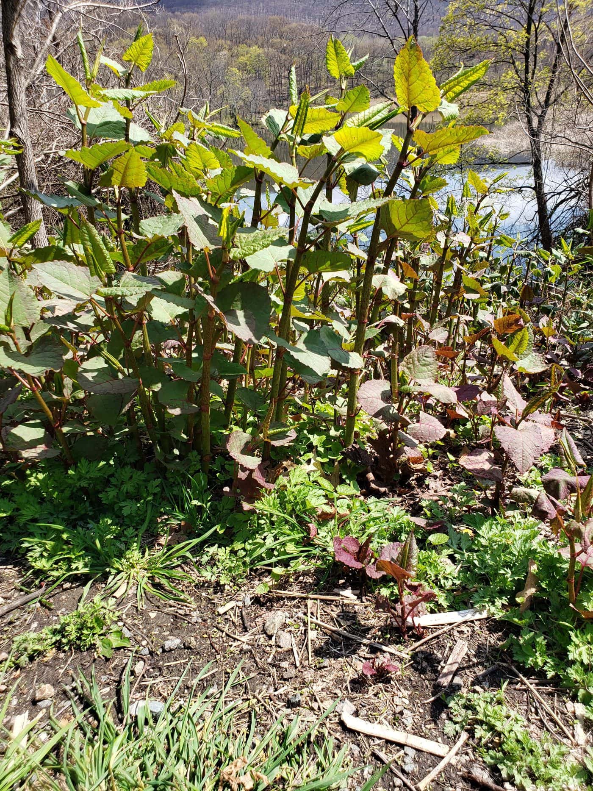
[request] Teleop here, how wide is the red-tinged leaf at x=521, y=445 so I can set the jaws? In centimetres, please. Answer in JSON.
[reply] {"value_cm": 7.7}
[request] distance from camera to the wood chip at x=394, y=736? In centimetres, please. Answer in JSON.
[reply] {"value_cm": 87.0}
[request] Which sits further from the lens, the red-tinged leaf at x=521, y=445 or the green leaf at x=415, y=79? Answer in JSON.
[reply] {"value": "red-tinged leaf"}
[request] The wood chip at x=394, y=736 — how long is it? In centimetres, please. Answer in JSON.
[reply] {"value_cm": 17.2}
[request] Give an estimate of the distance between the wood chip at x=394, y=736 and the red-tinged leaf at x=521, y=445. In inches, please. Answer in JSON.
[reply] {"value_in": 21.1}
